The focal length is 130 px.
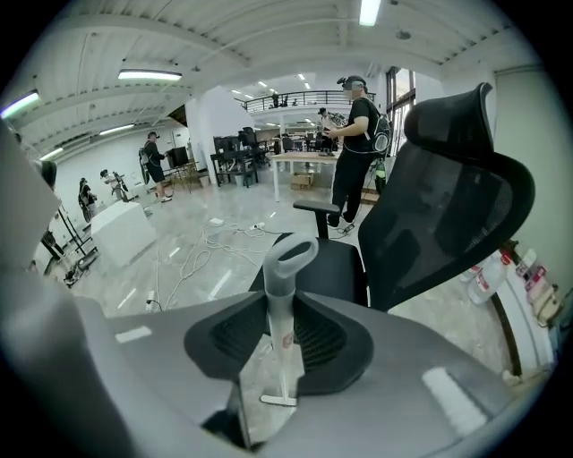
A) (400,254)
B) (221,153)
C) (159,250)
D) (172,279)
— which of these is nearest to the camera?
(400,254)

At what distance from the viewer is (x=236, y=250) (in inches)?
53.11

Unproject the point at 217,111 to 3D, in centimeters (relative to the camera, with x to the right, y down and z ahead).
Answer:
(-198.2, -338.1, 300.1)

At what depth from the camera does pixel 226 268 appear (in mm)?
1157

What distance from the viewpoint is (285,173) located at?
10.020 feet

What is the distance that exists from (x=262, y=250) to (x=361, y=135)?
1.437m

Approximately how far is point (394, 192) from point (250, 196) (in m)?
2.451

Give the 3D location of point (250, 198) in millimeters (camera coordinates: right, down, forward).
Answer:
(-655, -537, 2493)

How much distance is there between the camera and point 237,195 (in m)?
2.665

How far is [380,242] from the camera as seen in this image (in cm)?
43.1

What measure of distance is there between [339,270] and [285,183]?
9.159 ft

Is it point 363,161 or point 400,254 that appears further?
point 363,161

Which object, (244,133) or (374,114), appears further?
(244,133)

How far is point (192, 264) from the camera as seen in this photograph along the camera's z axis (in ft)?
3.898

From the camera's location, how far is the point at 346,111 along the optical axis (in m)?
5.101

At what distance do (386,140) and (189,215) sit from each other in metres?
2.890

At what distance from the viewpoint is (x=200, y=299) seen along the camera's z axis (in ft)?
2.934

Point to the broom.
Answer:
(280, 303)
